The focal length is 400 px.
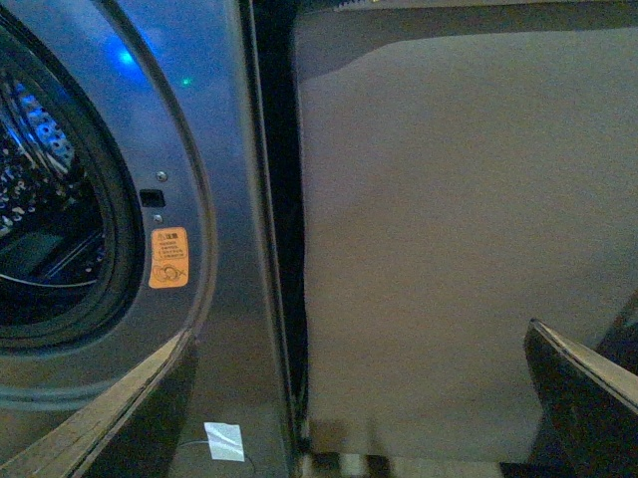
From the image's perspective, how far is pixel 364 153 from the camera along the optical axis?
0.308m

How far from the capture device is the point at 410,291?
37.7 centimetres

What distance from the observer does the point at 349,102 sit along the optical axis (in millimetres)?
289

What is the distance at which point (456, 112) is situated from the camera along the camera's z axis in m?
0.286

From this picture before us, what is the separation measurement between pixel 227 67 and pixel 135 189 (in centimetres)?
12.9

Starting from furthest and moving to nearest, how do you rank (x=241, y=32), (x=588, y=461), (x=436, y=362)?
(x=436, y=362), (x=241, y=32), (x=588, y=461)

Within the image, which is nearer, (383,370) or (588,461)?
(588,461)

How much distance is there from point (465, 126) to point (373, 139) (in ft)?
0.221

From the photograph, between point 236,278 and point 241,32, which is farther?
point 236,278

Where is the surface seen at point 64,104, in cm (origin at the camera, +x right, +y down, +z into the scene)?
(-18.5, -10.1, 28.4)

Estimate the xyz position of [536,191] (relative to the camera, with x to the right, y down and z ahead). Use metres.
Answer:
(0.174, -0.042, 0.315)

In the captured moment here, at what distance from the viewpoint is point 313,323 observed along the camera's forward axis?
41.2 cm

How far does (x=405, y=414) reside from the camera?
1.591 feet

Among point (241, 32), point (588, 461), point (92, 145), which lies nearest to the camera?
point (588, 461)

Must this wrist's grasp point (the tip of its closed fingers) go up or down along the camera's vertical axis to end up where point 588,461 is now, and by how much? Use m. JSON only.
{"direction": "down", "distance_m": 0.022}

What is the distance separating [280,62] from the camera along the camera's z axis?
291 millimetres

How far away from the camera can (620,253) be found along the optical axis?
0.340 m

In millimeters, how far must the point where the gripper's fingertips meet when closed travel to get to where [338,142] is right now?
229

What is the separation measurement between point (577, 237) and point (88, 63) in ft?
1.314

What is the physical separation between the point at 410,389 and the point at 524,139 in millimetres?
300

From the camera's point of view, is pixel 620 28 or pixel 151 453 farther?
pixel 620 28

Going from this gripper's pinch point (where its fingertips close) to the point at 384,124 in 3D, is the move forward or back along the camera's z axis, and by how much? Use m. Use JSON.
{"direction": "forward", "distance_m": 0.194}

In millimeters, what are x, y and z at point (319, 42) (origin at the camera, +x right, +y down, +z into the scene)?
(0, -138, 271)

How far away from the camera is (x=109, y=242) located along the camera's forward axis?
1.142ft

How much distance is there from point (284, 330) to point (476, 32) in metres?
0.302

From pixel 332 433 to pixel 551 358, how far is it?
0.485 metres

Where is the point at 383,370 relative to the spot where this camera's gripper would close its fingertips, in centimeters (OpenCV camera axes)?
(6.4, 12.0, 34.3)
